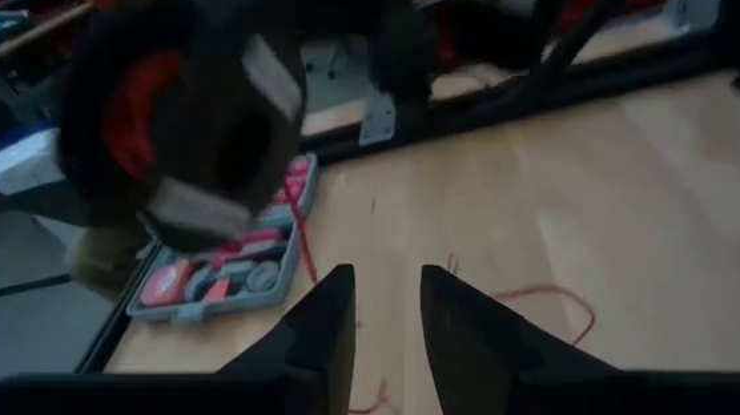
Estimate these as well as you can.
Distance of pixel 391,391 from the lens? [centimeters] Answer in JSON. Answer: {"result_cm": 34.1}
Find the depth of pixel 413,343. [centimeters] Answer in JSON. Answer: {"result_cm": 36.8}
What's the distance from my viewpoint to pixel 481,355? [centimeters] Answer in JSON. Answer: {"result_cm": 7.0}
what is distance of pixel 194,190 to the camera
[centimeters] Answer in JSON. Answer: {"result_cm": 11.6}
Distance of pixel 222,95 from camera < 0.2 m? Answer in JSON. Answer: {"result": true}
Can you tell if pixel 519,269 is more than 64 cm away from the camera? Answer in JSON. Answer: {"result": false}
